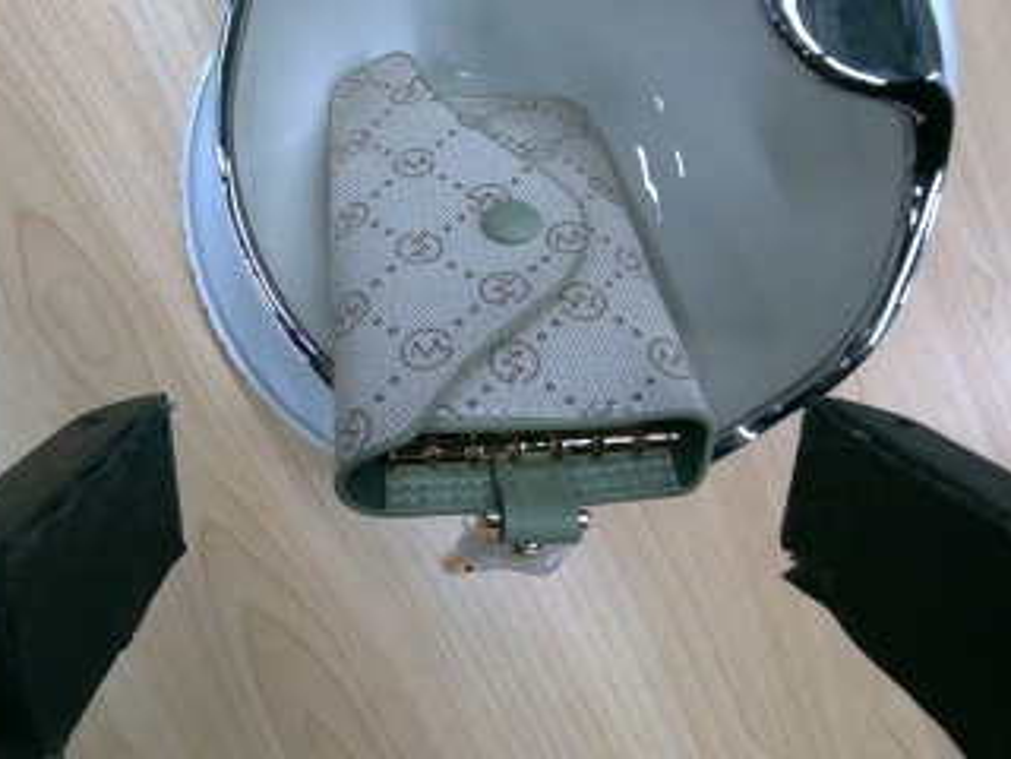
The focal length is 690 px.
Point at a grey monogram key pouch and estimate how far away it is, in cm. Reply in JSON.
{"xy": [522, 409], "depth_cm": 10.8}
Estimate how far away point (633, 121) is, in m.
0.160
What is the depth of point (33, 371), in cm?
18.3
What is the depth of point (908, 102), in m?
0.102
